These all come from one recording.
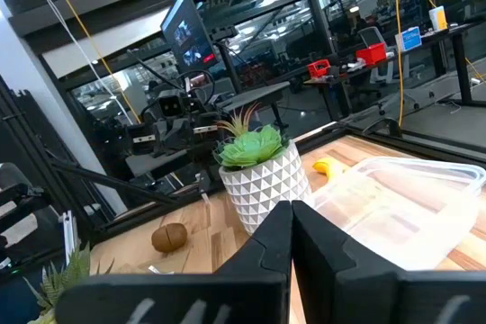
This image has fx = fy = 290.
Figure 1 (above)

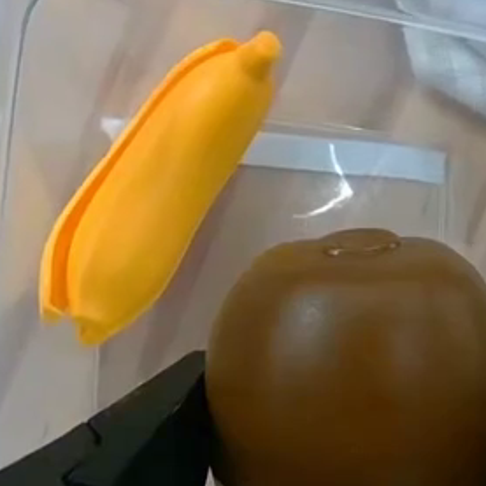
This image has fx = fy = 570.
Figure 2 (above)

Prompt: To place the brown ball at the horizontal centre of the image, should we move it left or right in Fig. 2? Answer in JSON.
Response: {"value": "left"}

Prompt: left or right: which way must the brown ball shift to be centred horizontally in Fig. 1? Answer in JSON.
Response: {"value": "right"}

